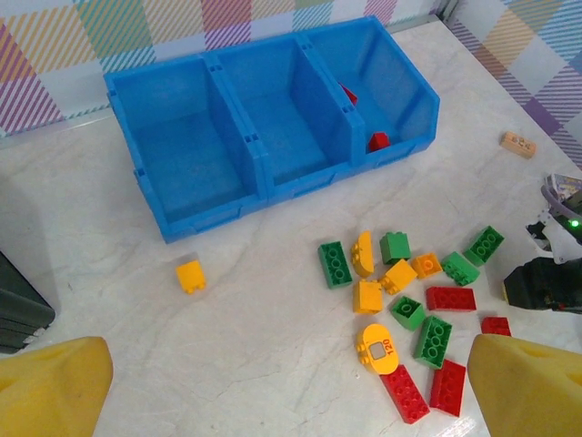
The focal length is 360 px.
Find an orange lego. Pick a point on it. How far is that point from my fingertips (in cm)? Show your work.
Where the fingertips would meet: at (288, 354), depth ≈ 9.3 cm
Orange lego: at (401, 275), depth ≈ 50.9 cm
Forward = object depth - fingertip depth = 50.9 - 9.3 = 41.6 cm
Right of the fingertips ≈ 16.4 cm
Down from the fingertips ≈ 4.4 cm
Total distance = √(forward² + right² + down²) = √(41.6² + 16.4² + 4.4²) = 44.9 cm
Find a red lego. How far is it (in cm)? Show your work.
Position in the image: (413, 409)
Opposite edges: (393, 401), (416, 388)
Size in the image = √((416 - 393)² + (401 - 388)²) = 26 px
Real size ≈ 3.5 cm
Depth = focal length · real size / size in the image = 360 · 3.5 / 26 = 48.5 cm
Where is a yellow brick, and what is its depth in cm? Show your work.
Position in the image: (366, 291)
Opposite edges: (367, 281), (367, 313)
Size in the image = 313 - 281 = 32 px
Real size ≈ 4.3 cm
Depth = focal length · real size / size in the image = 360 · 4.3 / 32 = 48.4 cm
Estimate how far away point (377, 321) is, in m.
0.508
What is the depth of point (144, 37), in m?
0.557
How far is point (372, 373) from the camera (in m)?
0.475
